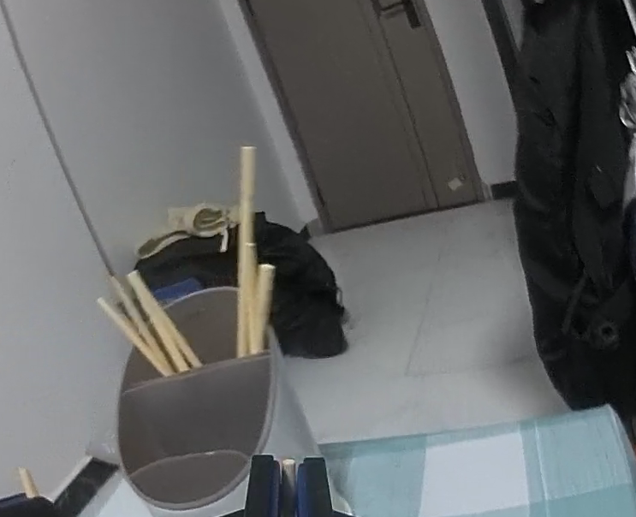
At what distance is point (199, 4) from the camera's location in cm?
226.0

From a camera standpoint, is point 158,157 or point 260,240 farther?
point 158,157

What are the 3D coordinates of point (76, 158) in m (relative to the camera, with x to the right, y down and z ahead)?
(-0.692, -0.309, 1.408)

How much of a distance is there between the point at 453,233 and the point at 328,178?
0.806 m

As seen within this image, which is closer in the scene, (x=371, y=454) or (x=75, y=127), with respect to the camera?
(x=371, y=454)

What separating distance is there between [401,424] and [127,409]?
89.3cm

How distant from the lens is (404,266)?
198.8cm

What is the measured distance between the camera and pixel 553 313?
0.488 metres

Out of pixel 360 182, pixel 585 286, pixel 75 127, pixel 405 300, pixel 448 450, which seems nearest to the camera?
pixel 448 450

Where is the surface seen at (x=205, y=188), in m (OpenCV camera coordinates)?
(-0.433, -0.276, 2.006)

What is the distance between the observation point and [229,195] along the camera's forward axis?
2.157 meters

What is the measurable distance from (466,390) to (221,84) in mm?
1758

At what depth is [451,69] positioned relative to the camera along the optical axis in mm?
2304

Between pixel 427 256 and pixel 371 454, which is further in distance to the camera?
pixel 427 256

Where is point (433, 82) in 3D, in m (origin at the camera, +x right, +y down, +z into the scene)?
(0.544, -0.838, 2.360)

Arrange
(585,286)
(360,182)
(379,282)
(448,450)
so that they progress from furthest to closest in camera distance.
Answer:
(360,182) > (379,282) > (585,286) > (448,450)

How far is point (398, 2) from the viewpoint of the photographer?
224.9cm

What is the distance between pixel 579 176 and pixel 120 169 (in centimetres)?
145.1

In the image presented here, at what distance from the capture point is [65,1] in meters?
1.451

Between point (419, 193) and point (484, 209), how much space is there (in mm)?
374

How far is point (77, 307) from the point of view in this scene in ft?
4.275

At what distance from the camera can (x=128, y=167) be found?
1.615 m

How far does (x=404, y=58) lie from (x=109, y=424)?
200.2 centimetres
